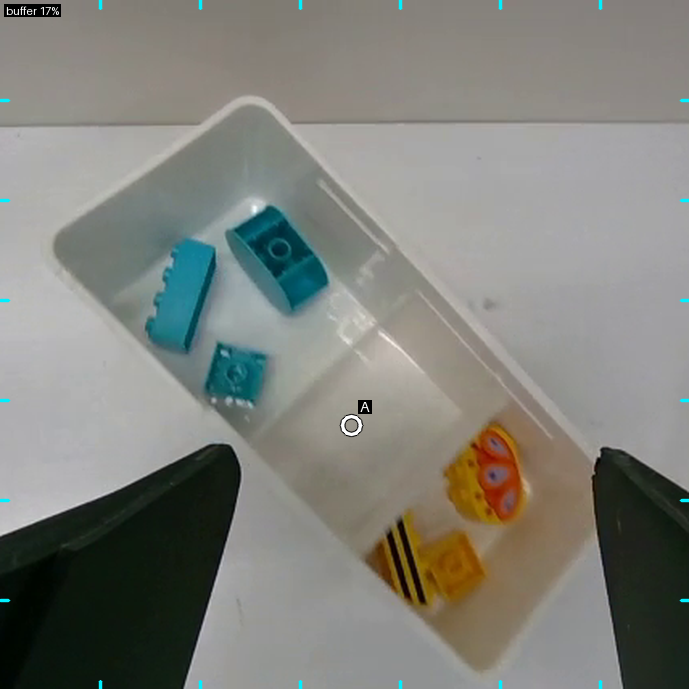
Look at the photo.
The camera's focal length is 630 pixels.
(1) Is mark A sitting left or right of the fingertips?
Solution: left
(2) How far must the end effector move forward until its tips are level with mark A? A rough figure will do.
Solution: 17 cm
